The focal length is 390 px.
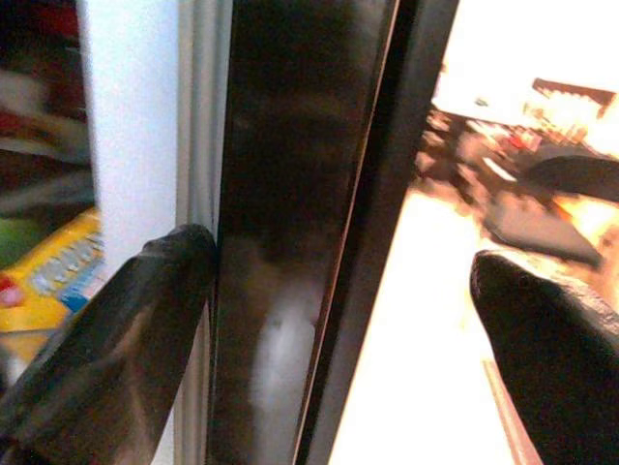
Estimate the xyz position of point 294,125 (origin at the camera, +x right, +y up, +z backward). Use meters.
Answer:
(-0.003, 0.020, -0.078)

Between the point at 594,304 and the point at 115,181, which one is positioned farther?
the point at 115,181

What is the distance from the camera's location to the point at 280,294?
9.5cm

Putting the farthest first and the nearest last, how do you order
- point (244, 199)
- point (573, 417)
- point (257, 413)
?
point (257, 413) > point (244, 199) > point (573, 417)

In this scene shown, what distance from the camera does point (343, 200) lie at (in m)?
0.083

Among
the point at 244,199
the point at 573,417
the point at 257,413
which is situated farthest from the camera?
the point at 257,413

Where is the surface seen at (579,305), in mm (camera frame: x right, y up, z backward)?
(49, -14, -72)

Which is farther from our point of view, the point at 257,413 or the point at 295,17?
the point at 257,413

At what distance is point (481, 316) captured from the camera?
94mm

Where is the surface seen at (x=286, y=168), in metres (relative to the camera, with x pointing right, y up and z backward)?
(-0.005, 0.012, -0.082)

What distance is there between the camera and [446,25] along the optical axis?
75 mm

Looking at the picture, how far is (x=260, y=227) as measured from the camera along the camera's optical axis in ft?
0.290

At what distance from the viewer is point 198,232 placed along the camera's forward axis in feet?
0.290

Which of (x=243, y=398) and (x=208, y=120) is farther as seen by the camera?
(x=243, y=398)

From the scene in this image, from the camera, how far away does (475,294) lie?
96mm

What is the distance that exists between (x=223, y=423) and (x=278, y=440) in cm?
1.8

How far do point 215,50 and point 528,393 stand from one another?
89 millimetres

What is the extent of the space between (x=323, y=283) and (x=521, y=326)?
4.2 cm

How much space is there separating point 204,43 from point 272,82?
1.5cm

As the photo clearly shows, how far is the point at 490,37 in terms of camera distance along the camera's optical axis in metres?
0.171

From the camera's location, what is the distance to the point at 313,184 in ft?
0.270

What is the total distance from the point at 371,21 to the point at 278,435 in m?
0.115
